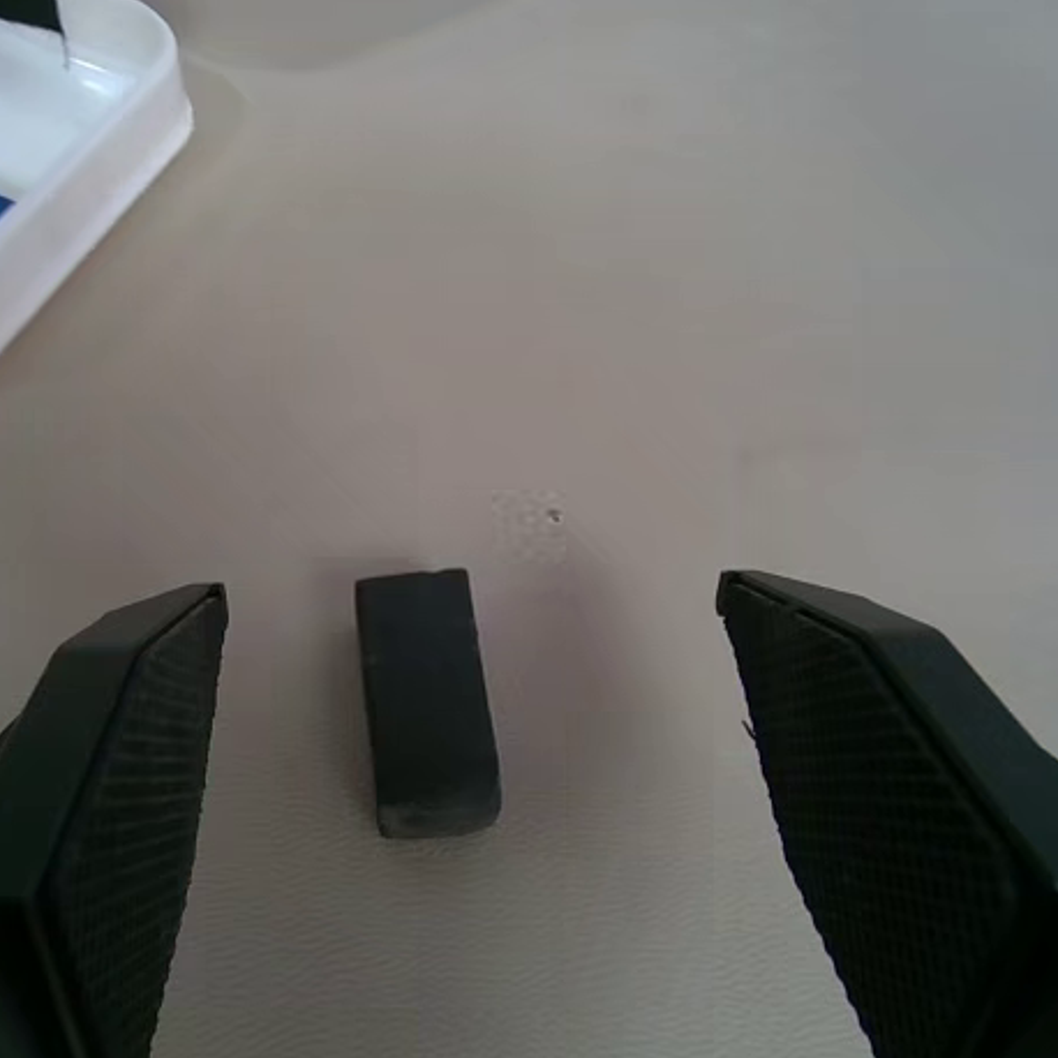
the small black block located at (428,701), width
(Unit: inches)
Approximately 0.6 in.
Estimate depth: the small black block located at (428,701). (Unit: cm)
11.7 cm, roughly.
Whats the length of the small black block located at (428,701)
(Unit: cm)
It comes to about 3.4 cm.
